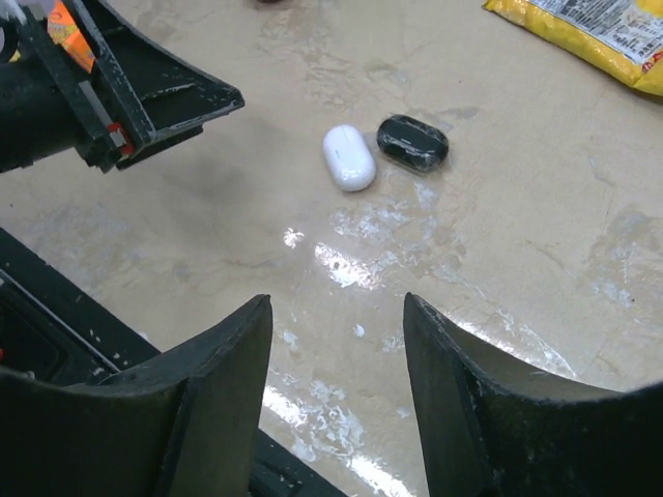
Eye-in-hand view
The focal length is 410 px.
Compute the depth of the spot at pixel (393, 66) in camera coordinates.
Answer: It's 412 mm away.
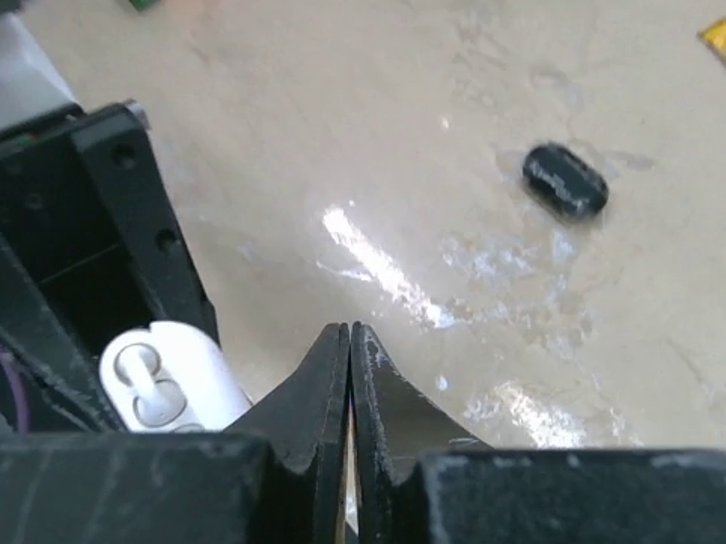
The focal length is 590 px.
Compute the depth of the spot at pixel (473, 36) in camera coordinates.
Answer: It's 506 mm away.
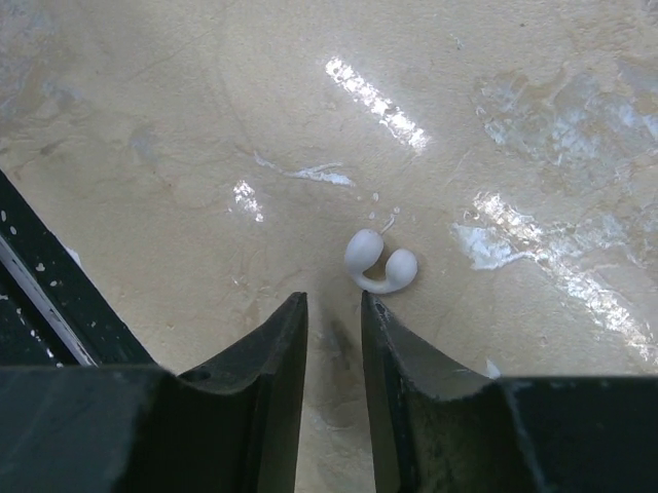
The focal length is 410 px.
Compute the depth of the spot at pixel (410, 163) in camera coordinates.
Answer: It's 160 mm away.
